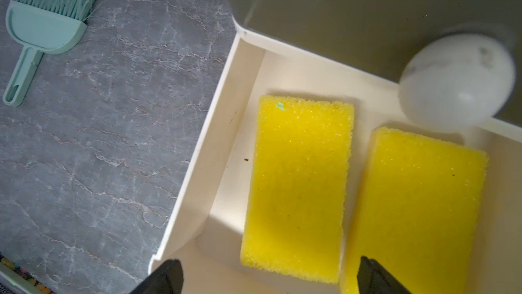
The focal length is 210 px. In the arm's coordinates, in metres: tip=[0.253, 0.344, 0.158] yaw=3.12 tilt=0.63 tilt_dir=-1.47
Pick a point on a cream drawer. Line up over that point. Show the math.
Cream drawer: pixel (213, 153)
Going straight down, the gripper lands at: (274, 246)
Offset right in the image ≈ -0.040 m
Offset up in the image ≈ 0.058 m
Image right, in the arm's axes = (cos(yaw), sin(yaw)) = (cos(3.12), sin(3.12)) = (-1.000, 0.022)
Image up, in the arm's axes = (-sin(yaw), cos(yaw)) = (-0.022, -1.000)
Move = offset right * image right + offset up * image up = -0.040 * (-1.000, 0.022) + 0.058 * (-0.022, -1.000) = (0.039, -0.059) m
Target = tip + move = (0.253, 0.344) + (0.039, -0.059) = (0.292, 0.285) m
Length of the move = sqrt(0.039^2 + (-0.059)^2) = 0.071 m
Already lined up (within 0.02 m)? 0.071 >= 0.02, so no
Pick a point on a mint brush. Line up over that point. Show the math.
Mint brush: pixel (45, 21)
Going straight down, the gripper lands at: (274, 246)
Offset right in the image ≈ -0.321 m
Offset up in the image ≈ 0.247 m
Image right, in the arm's axes = (cos(yaw), sin(yaw)) = (cos(3.12), sin(3.12)) = (-1.000, 0.022)
Image up, in the arm's axes = (-sin(yaw), cos(yaw)) = (-0.022, -1.000)
Move = offset right * image right + offset up * image up = -0.321 * (-1.000, 0.022) + 0.247 * (-0.022, -1.000) = (0.316, -0.254) m
Target = tip + move = (0.253, 0.344) + (0.316, -0.254) = (0.569, 0.090) m
Length of the move = sqrt(0.316^2 + (-0.254)^2) = 0.405 m
Already lined up (within 0.02 m)? 0.405 >= 0.02, so no
